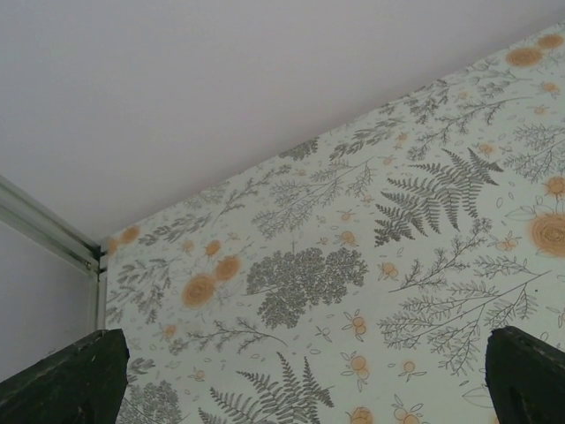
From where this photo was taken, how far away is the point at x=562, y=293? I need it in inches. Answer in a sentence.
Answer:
The distance from the camera to the point at x=562, y=293 is 11.9 inches.
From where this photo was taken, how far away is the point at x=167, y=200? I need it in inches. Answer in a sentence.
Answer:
The distance from the camera to the point at x=167, y=200 is 21.5 inches.
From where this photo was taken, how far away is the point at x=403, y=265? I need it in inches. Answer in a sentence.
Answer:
The distance from the camera to the point at x=403, y=265 is 14.4 inches.
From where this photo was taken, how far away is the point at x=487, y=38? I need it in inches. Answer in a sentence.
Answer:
The distance from the camera to the point at x=487, y=38 is 19.3 inches.
